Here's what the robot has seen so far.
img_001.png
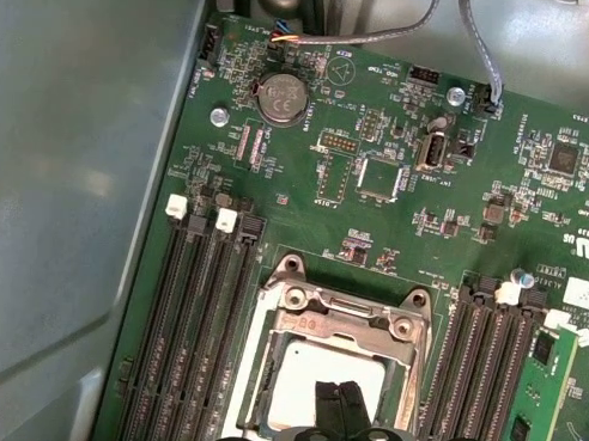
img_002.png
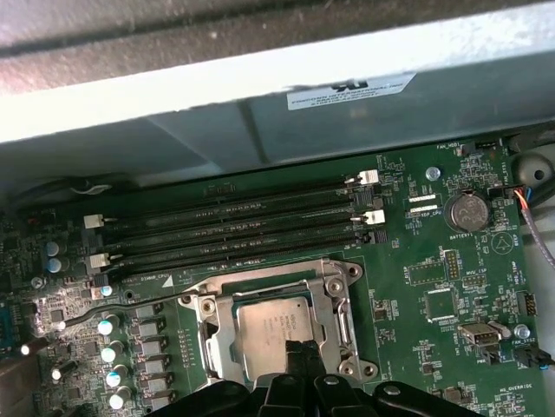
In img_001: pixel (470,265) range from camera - 20.0 cm
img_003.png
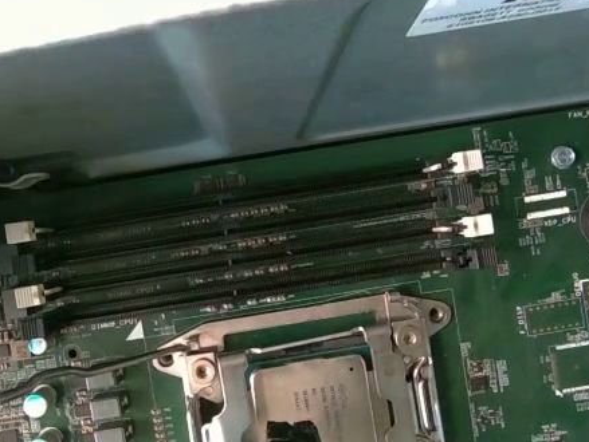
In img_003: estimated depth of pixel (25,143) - 13.1 cm
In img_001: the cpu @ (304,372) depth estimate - 19.5 cm
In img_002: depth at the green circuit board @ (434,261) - 19.0 cm
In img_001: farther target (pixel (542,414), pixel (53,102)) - pixel (542,414)
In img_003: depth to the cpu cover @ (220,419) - 17.0 cm
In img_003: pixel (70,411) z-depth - 17.7 cm
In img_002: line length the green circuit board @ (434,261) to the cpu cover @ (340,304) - 5.8 cm
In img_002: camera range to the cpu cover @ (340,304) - 18.5 cm
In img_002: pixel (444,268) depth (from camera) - 19.0 cm
